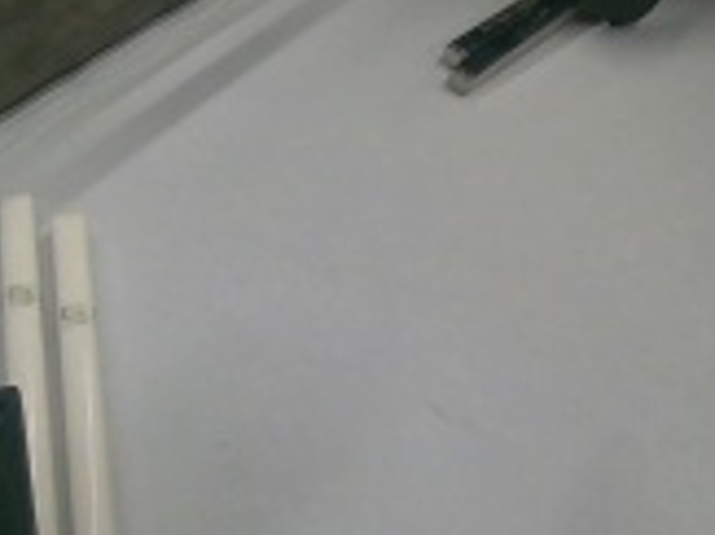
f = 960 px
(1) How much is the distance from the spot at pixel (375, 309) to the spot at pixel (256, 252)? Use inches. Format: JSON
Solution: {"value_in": 1.2}
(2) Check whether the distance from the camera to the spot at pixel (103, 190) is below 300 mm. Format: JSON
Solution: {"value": true}
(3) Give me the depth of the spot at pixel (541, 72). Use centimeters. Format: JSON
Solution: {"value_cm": 28.2}
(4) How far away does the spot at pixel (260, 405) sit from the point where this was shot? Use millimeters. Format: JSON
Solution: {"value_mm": 182}
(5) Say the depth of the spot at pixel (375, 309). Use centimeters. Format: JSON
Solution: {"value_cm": 20.5}
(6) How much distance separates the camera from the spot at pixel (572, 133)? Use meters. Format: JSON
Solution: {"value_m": 0.262}
